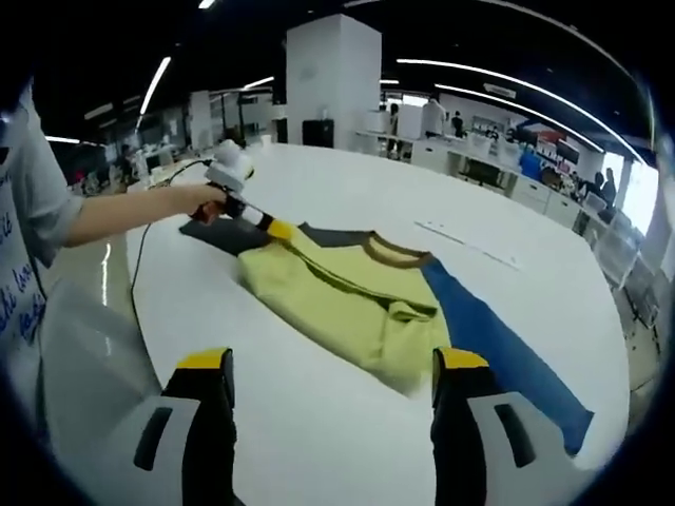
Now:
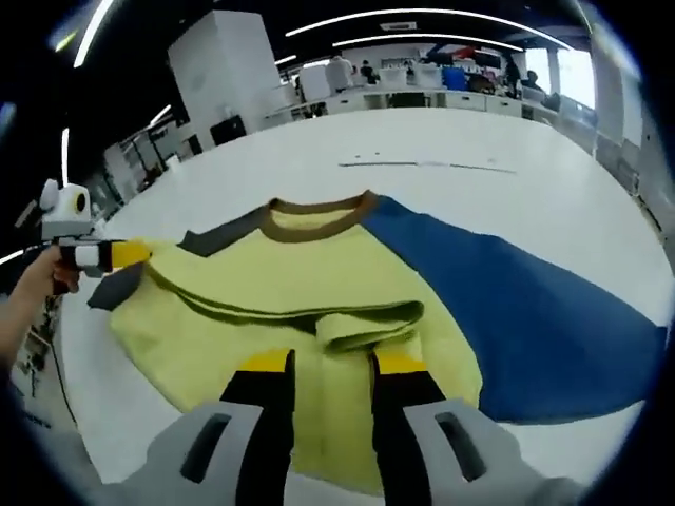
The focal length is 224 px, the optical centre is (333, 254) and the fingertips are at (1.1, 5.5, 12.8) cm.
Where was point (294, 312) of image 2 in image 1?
[383, 294]
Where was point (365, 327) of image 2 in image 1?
[412, 311]
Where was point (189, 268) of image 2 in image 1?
[315, 250]
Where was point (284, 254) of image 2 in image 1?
[375, 266]
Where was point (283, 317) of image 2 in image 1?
[376, 295]
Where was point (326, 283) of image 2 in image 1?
[396, 289]
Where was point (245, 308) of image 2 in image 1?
[355, 284]
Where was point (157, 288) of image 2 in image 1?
[288, 252]
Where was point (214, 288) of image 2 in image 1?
[334, 269]
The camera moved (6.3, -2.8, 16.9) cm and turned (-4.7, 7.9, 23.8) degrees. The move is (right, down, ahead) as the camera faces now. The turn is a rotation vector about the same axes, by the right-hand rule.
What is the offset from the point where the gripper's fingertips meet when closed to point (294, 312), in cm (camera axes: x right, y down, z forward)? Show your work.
Same point in image 1: (383, 294)
Lens distortion: too large to triangulate
Depth: about 14.0 cm
Right of the camera: about -2.5 cm
Down from the camera: about 3.8 cm
Offset = (right, down, depth) - fingertips = (-2.5, 3.8, 14.0) - (1.1, 5.5, 12.8) = (-3.6, -1.7, 1.2) cm
If I closed now, would that point be between the fingertips? maybe
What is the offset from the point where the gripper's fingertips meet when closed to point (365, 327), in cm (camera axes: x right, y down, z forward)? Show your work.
Same point in image 1: (412, 311)
Lens distortion: small
Corrected for the turn = (412, 311) rotated by (4.7, -7.9, -23.8) degrees = (390, 262)
Shift in y = 262 - 327 = -65 px
Pixels from centre = 262 - 254 = 8 px
Depth = (focal length * move down - pixels from centre * move ahead) / shift = (224 * (-2.8) - 8 * 16.9) / (-65) = (-627.2 - 135.2) / (-65) = -762.4 / (-65) = 11.7 cm
Right of the camera: about 1.8 cm
Down from the camera: about 4.0 cm
Offset = (right, down, depth) - fingertips = (1.8, 4.0, 11.7) - (1.1, 5.5, 12.8) = (0.7, -1.5, -1.1) cm
If I closed now, would that point be between the fingertips? maybe
